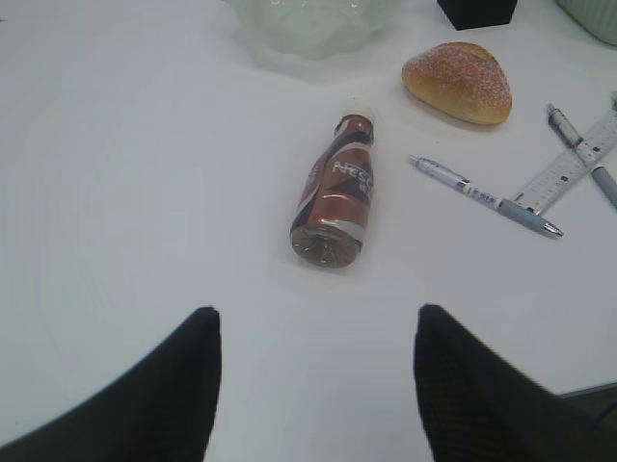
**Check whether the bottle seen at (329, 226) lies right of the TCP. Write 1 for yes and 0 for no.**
1

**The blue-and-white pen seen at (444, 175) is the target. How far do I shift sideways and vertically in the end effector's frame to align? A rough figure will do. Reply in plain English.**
You'd move 0.12 metres to the right and 0.05 metres down.

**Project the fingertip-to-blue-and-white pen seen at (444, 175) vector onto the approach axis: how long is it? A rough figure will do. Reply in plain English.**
0.33 metres along the approach axis.

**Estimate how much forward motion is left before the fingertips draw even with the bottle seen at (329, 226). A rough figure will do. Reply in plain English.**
About 0.22 metres along the axis.

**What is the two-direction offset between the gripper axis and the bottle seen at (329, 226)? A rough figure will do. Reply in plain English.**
The sideways and vertical offset from the gripper's axis to the bottle seen at (329, 226) is 0.01 metres to the right and 0.06 metres down.

